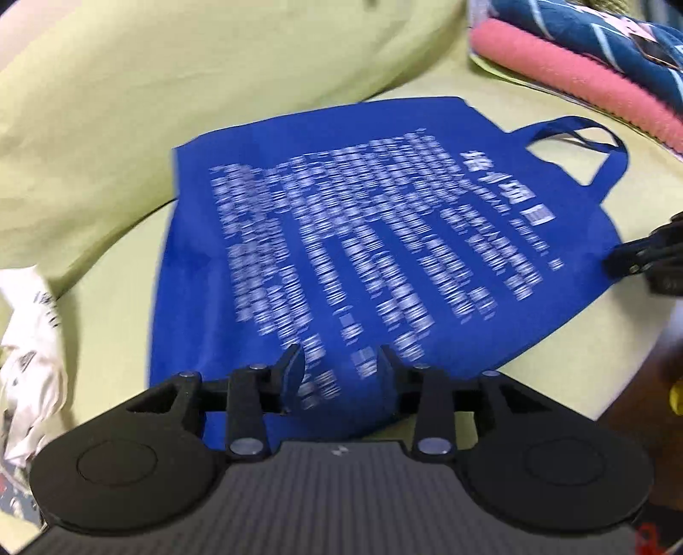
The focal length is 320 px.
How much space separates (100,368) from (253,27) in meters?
0.555

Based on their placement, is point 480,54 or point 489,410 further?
point 480,54

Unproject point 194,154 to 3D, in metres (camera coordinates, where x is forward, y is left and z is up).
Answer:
(0.286, 0.155, 0.127)

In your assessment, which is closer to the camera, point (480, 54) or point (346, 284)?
point (346, 284)

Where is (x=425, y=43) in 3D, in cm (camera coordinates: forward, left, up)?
(51.0, -17.0, 48.4)

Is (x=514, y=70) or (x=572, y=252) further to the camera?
(x=514, y=70)

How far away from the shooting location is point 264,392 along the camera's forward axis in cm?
9.3

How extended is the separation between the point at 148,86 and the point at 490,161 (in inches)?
20.69

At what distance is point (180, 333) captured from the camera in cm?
22.9

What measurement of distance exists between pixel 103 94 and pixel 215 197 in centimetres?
38.9

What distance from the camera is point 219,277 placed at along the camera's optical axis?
0.239m

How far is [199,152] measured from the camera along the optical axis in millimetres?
289

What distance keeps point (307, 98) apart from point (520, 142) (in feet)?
1.218

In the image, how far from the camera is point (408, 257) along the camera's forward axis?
0.226 metres

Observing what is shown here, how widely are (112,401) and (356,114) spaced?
43.0cm

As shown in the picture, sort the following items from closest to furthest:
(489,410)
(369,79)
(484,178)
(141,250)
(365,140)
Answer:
1. (489,410)
2. (484,178)
3. (365,140)
4. (141,250)
5. (369,79)

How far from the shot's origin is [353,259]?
9.15 inches

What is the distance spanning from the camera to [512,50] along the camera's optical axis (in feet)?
1.436

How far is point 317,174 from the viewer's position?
0.966 ft

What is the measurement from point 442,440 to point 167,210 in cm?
57.6

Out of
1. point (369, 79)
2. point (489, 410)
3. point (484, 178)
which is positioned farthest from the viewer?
point (369, 79)

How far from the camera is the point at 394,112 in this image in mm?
347

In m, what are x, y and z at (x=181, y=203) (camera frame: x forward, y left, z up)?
(0.268, 0.154, 0.070)
